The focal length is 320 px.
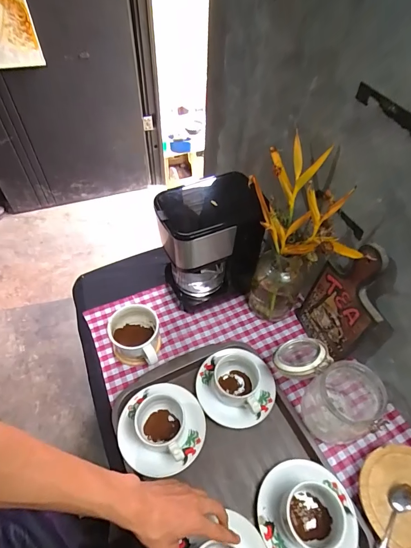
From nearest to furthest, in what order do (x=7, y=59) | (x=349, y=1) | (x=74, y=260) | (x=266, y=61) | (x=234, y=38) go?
(x=349, y=1), (x=266, y=61), (x=234, y=38), (x=7, y=59), (x=74, y=260)

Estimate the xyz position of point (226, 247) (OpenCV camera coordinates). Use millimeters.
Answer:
(38, -49, 594)

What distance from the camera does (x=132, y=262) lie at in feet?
2.639

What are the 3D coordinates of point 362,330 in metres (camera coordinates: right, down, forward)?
(0.261, 0.094, 0.536)

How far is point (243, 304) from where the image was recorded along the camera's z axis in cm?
74.9

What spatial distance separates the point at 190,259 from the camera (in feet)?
1.926

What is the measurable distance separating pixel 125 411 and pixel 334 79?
644 mm

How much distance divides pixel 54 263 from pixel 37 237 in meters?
0.189

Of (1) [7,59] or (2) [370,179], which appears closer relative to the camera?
(2) [370,179]

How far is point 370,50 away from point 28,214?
69.21 inches

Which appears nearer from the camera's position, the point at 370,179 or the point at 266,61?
the point at 370,179

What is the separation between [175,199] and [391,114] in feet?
1.176

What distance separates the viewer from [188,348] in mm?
677

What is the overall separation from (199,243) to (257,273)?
197mm

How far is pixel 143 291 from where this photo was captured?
2.490 feet

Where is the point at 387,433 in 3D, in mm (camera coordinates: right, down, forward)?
(332, 291, 588)

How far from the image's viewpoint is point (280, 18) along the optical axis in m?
0.574

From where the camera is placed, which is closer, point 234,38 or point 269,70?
point 269,70

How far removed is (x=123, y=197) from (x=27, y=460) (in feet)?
5.666

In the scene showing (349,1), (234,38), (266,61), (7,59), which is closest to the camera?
(349,1)

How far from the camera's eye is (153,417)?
22.66 inches

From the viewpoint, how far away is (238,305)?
0.749 m

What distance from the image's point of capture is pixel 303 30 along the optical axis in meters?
0.530
